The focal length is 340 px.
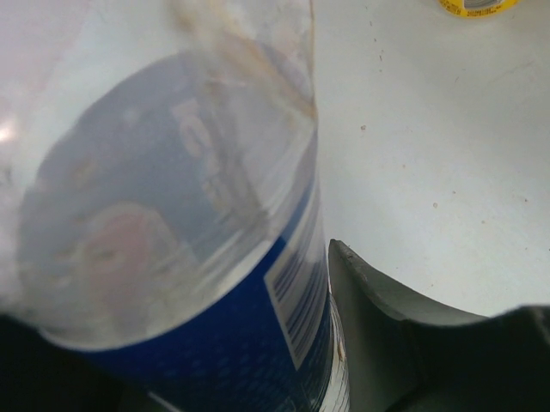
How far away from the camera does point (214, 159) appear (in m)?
0.28

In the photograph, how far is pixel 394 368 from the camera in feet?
0.25

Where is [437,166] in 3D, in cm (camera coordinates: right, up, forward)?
(11.8, 3.1, 24.7)

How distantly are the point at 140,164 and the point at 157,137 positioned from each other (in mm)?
26

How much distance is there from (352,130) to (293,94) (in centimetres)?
6.7

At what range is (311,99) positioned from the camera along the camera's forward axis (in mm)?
304

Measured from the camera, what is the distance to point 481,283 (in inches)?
9.14

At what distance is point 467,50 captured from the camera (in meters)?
0.24

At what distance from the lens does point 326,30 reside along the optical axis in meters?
0.29

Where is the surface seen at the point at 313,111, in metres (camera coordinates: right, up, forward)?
(0.032, 0.088, 0.304)

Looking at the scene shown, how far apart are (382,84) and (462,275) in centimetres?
15.8

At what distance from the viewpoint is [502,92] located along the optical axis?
0.738 feet

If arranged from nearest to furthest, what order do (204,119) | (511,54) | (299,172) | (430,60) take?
(511,54) < (430,60) < (204,119) < (299,172)

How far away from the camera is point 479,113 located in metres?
0.23

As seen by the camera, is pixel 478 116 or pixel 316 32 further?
pixel 316 32

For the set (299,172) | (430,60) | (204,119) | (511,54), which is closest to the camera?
(511,54)

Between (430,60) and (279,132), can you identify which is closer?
(430,60)

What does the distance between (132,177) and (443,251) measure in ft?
0.78

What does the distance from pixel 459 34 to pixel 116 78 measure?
262 millimetres

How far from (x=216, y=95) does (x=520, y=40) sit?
224mm

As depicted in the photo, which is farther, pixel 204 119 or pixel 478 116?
pixel 204 119

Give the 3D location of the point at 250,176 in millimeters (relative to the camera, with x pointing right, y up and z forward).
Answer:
(-24, 28, 289)

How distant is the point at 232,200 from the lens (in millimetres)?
279
